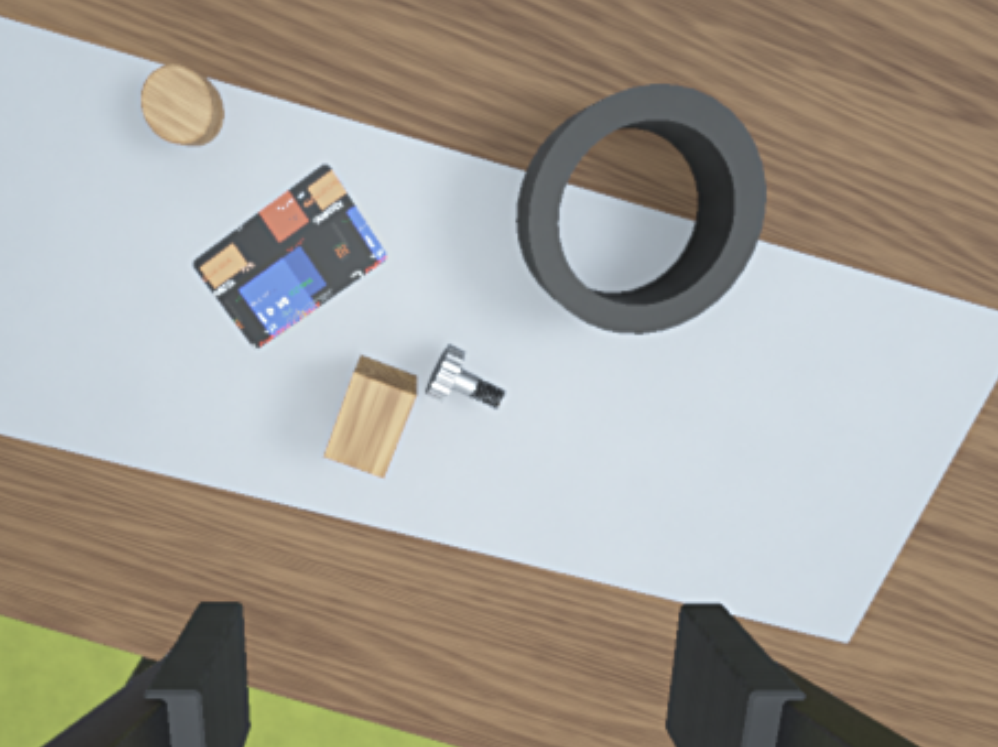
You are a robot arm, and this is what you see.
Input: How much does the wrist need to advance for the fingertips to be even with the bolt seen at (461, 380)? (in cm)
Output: 26.1 centimeters
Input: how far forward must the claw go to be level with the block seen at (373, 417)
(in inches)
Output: 9.4 inches
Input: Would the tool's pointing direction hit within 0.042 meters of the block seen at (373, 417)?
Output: yes
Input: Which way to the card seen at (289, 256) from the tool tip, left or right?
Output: left
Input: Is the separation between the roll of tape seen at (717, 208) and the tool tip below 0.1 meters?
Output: no
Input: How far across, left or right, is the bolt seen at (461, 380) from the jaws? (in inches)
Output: 0.7 inches right
